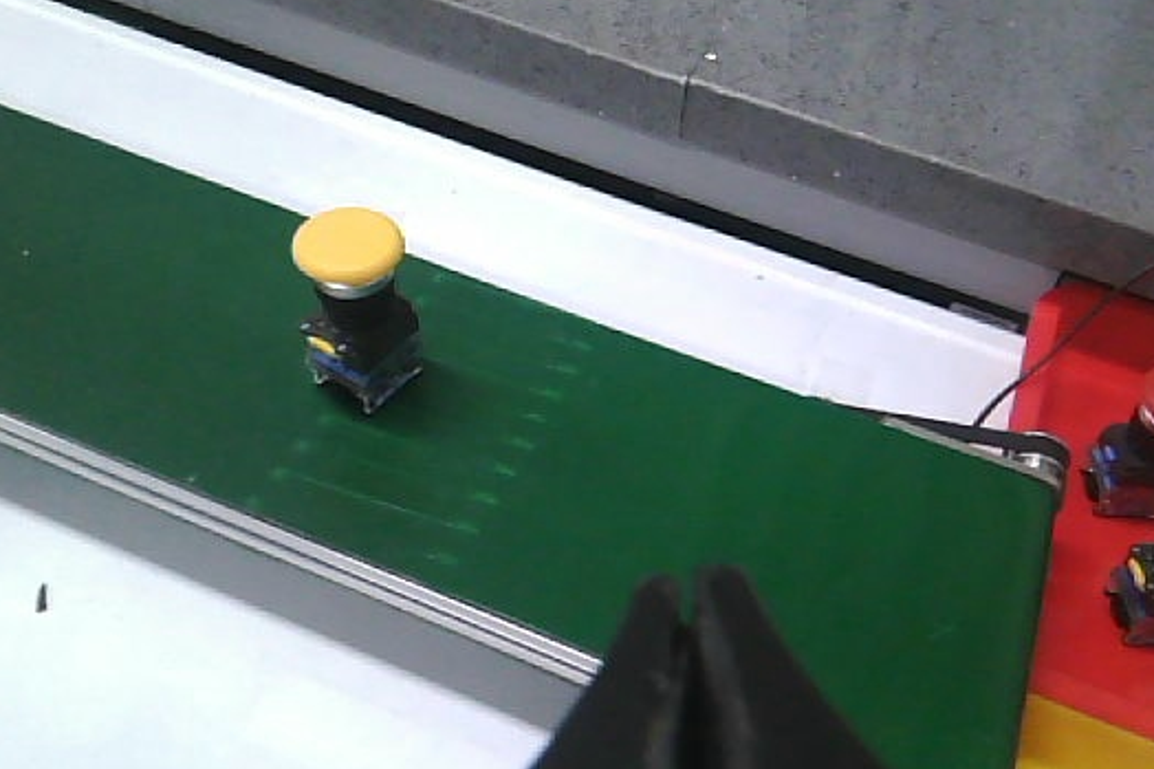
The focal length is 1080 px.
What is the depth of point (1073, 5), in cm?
67.6
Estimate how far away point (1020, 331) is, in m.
0.61
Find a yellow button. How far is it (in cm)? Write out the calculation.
Pixel: (346, 245)
Edge pixels: (294, 246), (404, 246)
Size in pixels = 404 - 294 = 110 px
Actual size ≈ 3.7 cm
Depth = focal length · actual size / size in pixels = 1080 · 3.7 / 110 = 36.3 cm
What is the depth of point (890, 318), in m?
0.60
